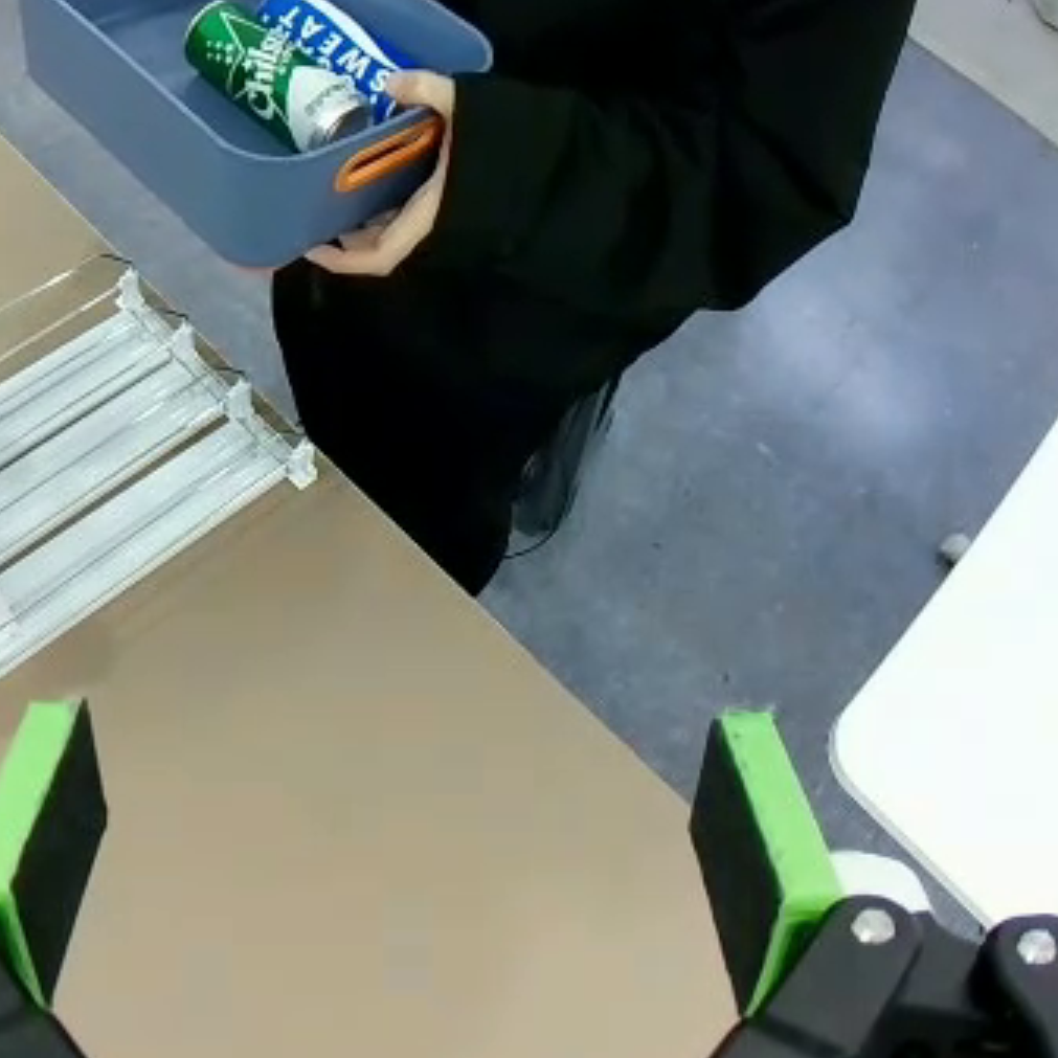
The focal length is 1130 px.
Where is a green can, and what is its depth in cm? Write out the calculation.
Location: (302, 102)
Endpoints: (252, 114), (300, 47)
Apparent size = √((300 − 252)² + (114 − 47)²) = 82 px
Real size ≈ 5.1 cm
Depth = focal length × real size / apparent size = 1130 × 5.1 / 82 = 70.3 cm
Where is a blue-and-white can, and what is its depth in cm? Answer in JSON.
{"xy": [302, 14], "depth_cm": 67.8}
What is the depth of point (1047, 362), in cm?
224.8
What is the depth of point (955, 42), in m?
2.973
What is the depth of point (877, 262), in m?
2.361
